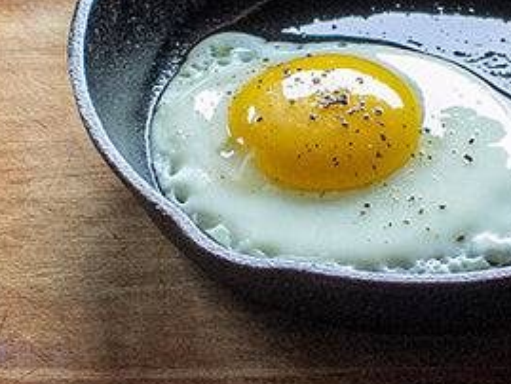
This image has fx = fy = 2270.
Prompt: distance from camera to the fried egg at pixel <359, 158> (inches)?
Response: 21.7 inches

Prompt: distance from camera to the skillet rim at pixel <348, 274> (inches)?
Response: 19.4 inches

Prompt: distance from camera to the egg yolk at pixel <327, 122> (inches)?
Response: 21.6 inches

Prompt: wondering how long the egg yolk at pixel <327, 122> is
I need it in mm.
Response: 47 millimeters

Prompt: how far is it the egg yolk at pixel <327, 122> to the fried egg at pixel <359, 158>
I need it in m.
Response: 0.012 meters

